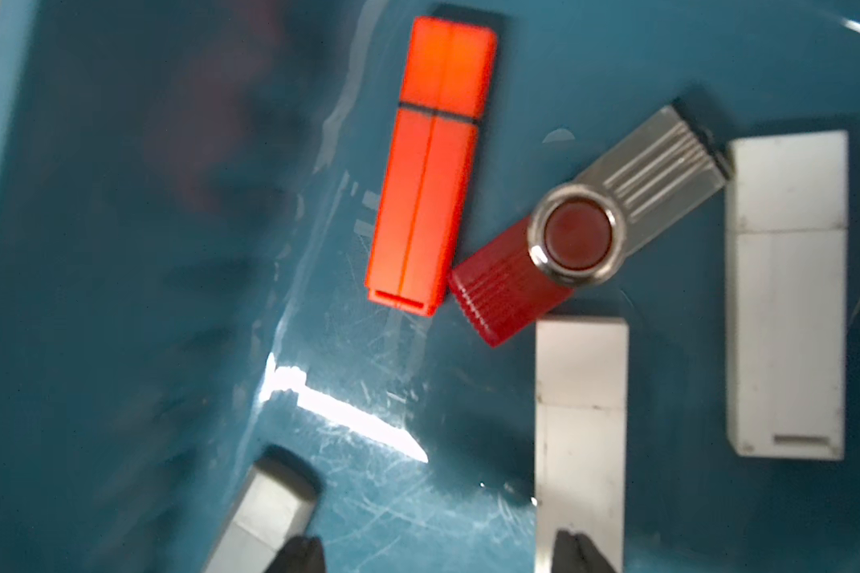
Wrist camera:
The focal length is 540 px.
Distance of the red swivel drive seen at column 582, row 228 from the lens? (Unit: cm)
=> 10.1 cm
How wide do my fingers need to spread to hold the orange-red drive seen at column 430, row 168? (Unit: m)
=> 0.017 m
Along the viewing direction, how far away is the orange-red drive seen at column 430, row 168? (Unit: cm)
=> 10.8 cm
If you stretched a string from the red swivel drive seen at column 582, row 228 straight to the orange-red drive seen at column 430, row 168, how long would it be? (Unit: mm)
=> 32 mm
